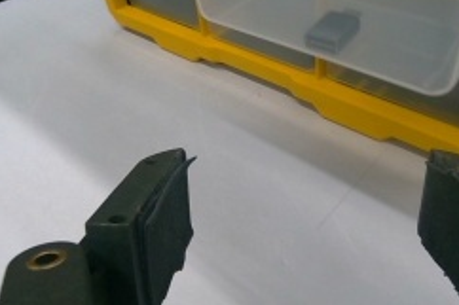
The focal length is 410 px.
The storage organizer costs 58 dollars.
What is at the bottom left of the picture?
A dark gripper finger

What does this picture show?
Two dark gripper fingers are held over a white surface, with a yellow-framed container holding a clear bin and a small grey object behind them.

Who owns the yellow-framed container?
Can't tell from the photo.

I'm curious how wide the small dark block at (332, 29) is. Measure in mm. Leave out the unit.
18

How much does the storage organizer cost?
58 dollars

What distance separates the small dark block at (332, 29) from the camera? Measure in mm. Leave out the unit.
147

